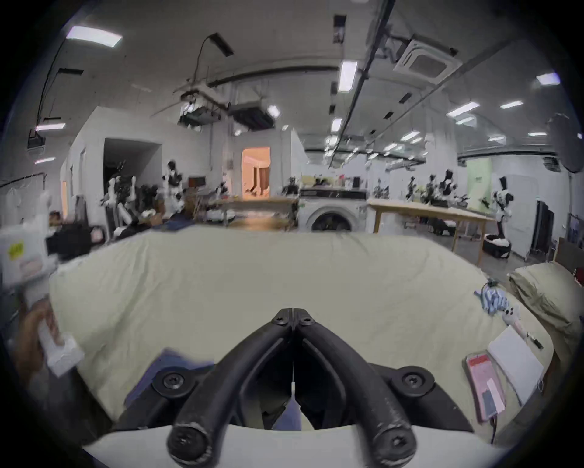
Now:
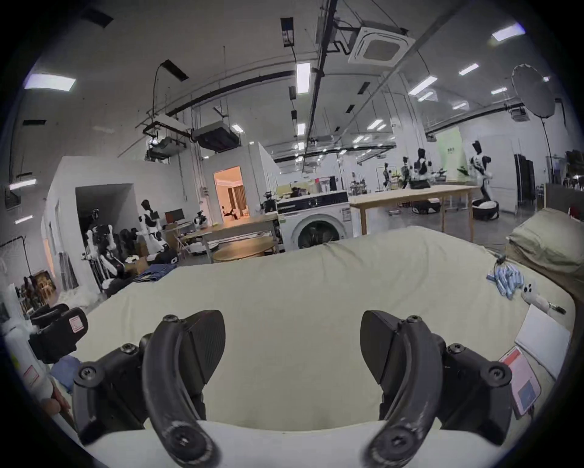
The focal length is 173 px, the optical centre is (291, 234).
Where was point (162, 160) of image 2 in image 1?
[195, 127]
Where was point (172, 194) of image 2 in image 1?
[198, 161]
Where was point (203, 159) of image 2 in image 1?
[235, 134]
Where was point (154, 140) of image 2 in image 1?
[190, 107]
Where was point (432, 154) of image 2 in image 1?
[459, 179]
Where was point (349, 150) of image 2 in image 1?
[380, 156]
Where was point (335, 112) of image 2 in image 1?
[373, 115]
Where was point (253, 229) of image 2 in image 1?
[271, 208]
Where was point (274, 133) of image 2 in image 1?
[309, 123]
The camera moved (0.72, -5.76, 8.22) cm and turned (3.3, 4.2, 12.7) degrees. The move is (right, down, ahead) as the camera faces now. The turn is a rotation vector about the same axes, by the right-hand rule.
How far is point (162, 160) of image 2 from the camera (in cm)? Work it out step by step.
Same point in image 1: (195, 127)
Lens distortion: too large to triangulate
Estimated depth ≈ 490.1 cm
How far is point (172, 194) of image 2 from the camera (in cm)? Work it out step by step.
Same point in image 1: (198, 161)
Lens distortion: too large to triangulate
Estimated depth ≈ 496.2 cm
